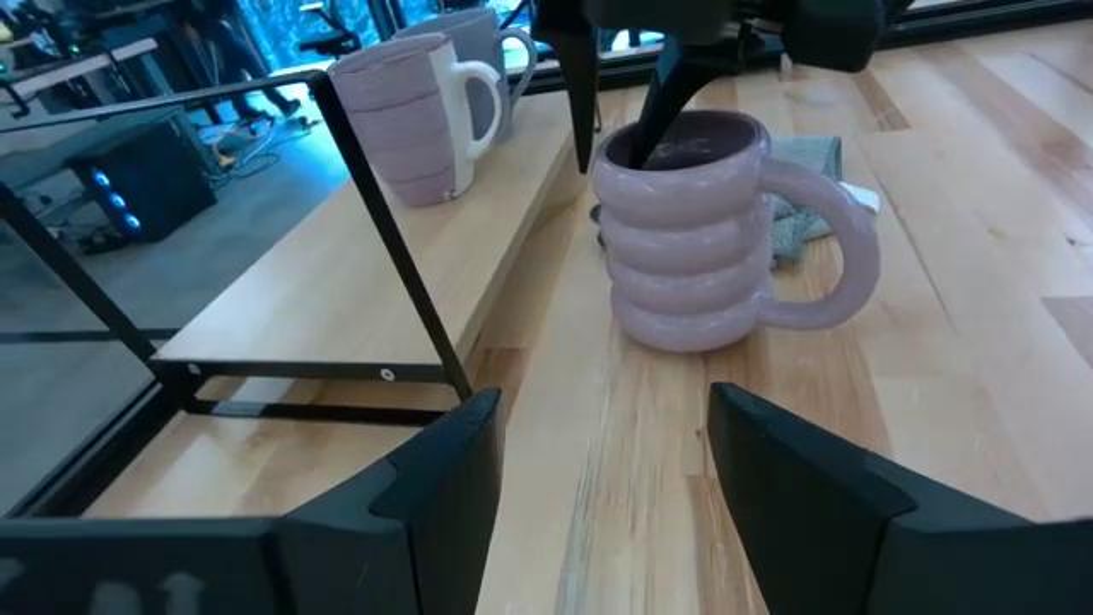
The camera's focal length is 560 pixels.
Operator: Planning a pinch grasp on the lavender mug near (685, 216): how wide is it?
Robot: about 111 mm
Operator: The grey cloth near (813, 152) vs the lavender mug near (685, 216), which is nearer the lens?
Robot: the lavender mug
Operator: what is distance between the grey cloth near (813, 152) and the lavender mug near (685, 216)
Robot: about 233 mm
